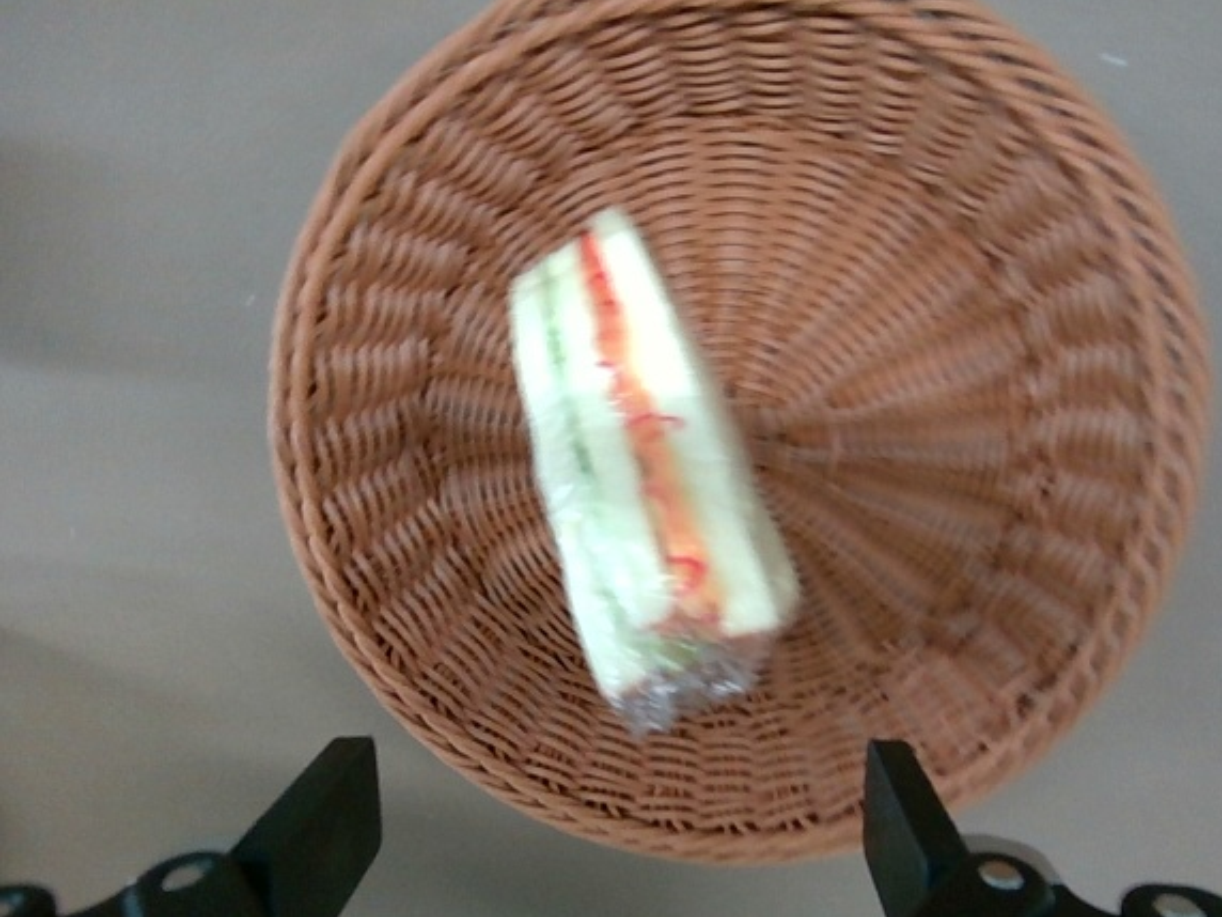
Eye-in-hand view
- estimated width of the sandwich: 5.6 centimeters
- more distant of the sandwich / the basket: the basket
